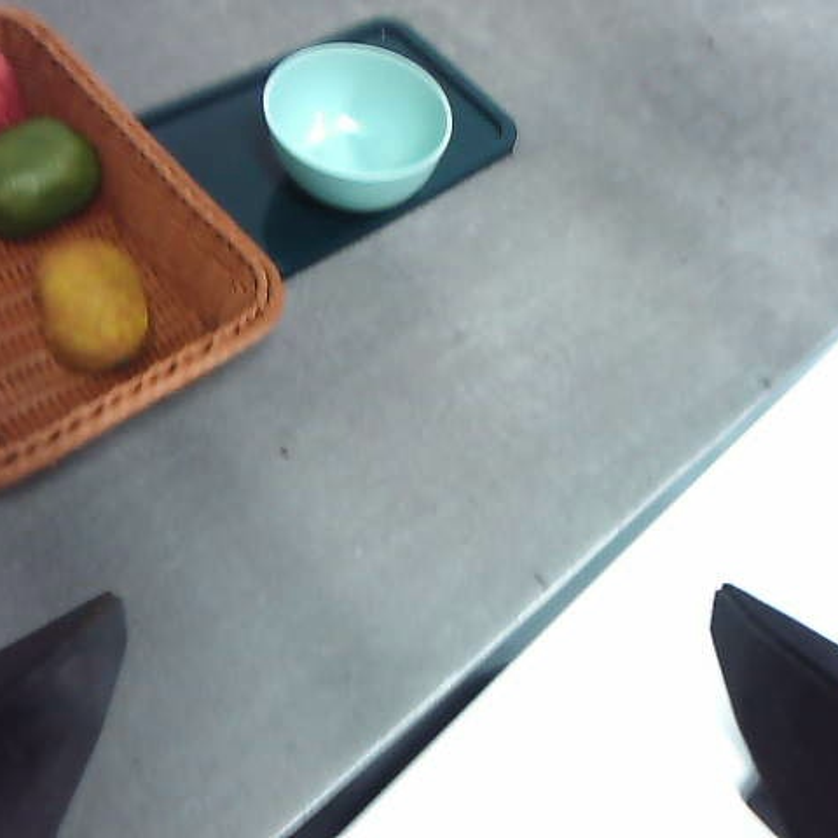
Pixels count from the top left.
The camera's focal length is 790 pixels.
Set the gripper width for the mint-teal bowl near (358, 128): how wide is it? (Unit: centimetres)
The mint-teal bowl near (358, 128) has a width of 12.3 cm.
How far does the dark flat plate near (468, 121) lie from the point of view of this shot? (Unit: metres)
The range from the camera to the dark flat plate near (468, 121) is 0.604 m.
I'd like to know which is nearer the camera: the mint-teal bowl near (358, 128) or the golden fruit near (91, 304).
Of the mint-teal bowl near (358, 128) and the golden fruit near (91, 304), the shallower in depth is the golden fruit.
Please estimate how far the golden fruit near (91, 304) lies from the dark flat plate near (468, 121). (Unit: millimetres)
The estimated distance from the dark flat plate near (468, 121) to the golden fruit near (91, 304) is 330 mm.
